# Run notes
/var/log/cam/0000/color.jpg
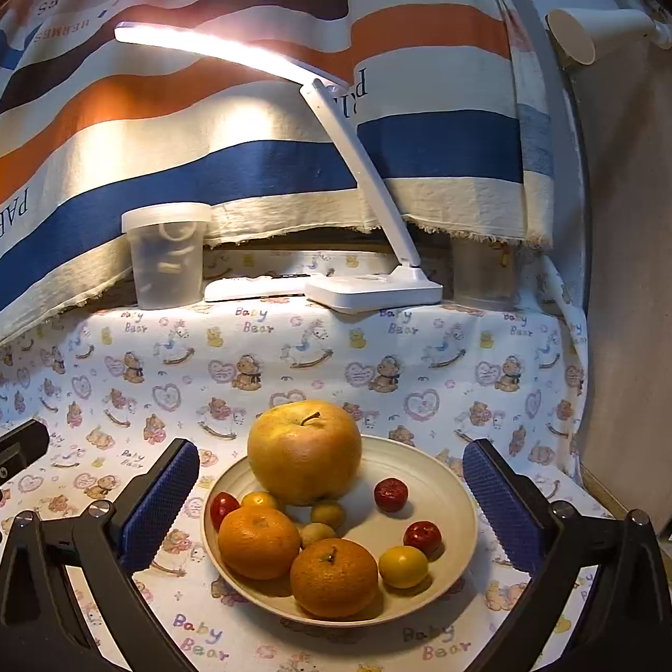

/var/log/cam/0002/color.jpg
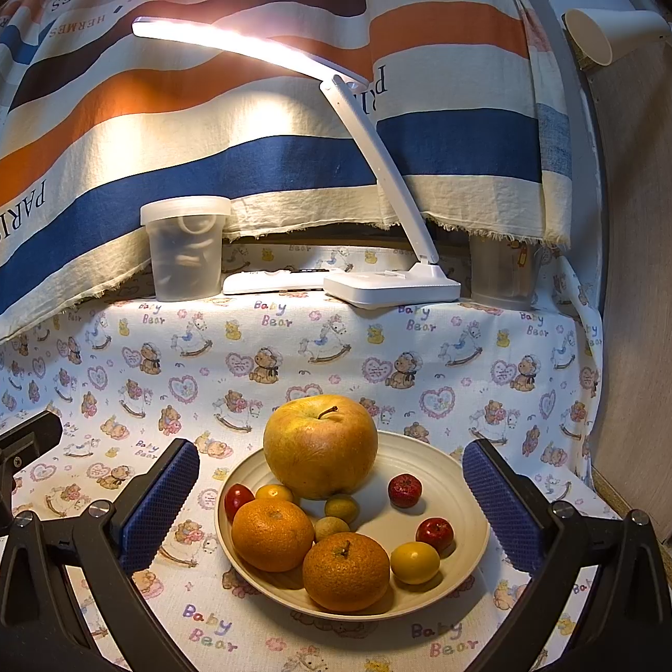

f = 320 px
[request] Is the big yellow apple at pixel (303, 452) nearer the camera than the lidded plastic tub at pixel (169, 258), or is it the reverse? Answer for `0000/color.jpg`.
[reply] the big yellow apple
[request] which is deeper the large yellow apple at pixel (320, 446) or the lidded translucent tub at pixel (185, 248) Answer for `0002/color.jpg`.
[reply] the lidded translucent tub
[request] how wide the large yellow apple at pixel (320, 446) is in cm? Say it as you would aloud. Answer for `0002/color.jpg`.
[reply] eight centimetres
